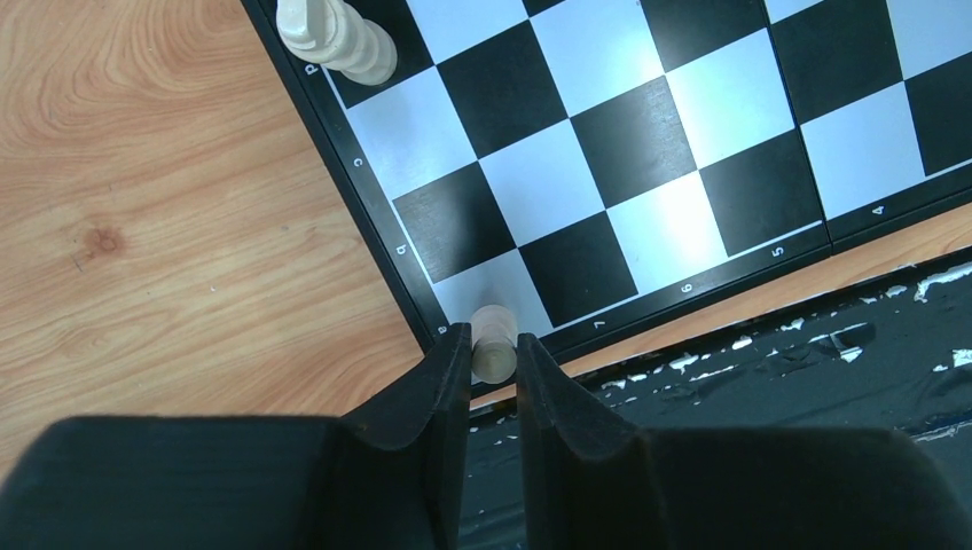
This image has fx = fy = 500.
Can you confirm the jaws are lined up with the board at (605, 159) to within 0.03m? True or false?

false

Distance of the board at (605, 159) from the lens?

0.158m

